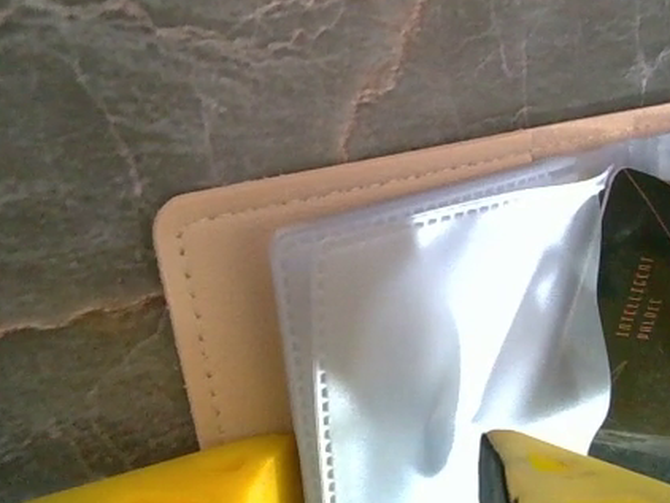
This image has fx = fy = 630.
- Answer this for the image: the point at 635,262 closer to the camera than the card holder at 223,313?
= nope
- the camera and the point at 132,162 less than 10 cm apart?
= yep
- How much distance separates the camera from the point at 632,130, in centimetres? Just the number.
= 10.9
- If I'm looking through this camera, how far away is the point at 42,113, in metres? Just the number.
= 0.073
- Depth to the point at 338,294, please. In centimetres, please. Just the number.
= 8.9
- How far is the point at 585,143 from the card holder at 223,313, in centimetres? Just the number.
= 6.7
